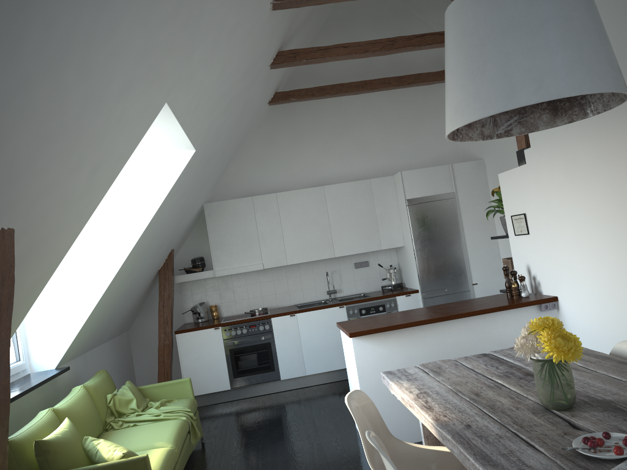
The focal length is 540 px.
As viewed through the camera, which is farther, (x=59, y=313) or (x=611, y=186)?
(x=59, y=313)

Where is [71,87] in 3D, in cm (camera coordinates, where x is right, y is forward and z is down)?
(-94, 211, -57)

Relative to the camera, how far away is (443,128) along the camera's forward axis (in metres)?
7.44

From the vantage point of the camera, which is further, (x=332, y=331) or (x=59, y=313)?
(x=332, y=331)

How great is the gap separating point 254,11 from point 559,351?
3029 millimetres

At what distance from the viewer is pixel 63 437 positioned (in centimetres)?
311

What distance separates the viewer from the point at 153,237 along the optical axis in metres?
5.10

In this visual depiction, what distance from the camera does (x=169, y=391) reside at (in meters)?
4.96

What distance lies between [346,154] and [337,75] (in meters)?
1.08

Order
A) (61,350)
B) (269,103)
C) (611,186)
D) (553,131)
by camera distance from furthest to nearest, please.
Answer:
(269,103), (61,350), (553,131), (611,186)

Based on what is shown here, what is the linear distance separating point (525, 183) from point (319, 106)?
3.52 metres

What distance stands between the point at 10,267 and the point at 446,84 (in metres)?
1.98

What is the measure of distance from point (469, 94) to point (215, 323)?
4957 millimetres

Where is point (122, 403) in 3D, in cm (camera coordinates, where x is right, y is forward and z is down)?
(-158, 448, 139)

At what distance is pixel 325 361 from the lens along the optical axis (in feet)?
21.0

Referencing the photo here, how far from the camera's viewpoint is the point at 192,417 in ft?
14.6

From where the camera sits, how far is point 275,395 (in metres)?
6.29

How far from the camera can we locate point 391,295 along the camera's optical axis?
6.51m

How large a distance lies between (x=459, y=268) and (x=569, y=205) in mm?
2726

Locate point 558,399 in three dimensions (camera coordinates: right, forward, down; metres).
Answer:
(0.96, 2.14, 0.65)

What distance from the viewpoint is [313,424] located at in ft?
16.4

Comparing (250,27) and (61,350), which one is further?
(61,350)

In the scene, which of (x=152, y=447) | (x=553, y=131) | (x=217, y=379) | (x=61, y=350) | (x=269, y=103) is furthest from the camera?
(x=269, y=103)
